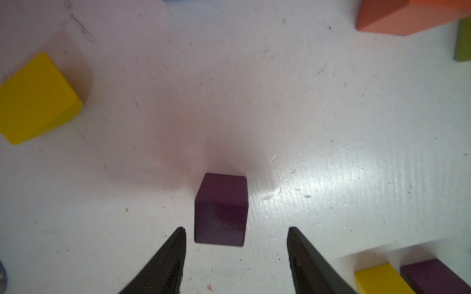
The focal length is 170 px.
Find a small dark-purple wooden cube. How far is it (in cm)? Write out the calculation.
Location: (221, 201)
Edges: (194, 207), (247, 212)
Size in the image = sqrt((247 - 194)^2 + (212 - 207)^2) = 53 px
True size: about 2.8 cm
Distance = focal length * true size / size in the image = 170 * 2.8 / 53 = 9.0 cm
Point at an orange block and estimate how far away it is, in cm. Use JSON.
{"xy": [403, 17], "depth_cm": 7.0}
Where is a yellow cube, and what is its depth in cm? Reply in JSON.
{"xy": [380, 279], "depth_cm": 12.6}
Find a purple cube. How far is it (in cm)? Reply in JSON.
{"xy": [429, 277], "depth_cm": 12.3}
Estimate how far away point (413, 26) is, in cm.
7.6
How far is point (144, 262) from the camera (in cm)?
13.8
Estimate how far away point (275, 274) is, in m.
0.140
